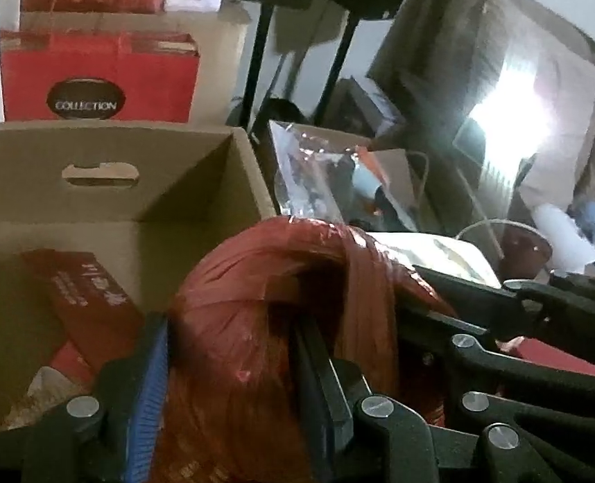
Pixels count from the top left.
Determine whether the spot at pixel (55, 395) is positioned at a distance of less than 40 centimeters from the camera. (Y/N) Y
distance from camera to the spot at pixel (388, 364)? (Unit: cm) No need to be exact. 12 centimeters from the camera.
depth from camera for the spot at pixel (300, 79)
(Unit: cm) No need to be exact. 115 centimeters from the camera.
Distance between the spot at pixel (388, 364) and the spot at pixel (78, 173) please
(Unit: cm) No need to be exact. Roughly 32 centimeters in a straight line.
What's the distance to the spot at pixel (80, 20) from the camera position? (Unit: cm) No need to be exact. Roughly 51 centimeters from the viewpoint.
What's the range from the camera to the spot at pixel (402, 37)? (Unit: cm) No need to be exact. Depth: 109 centimeters.
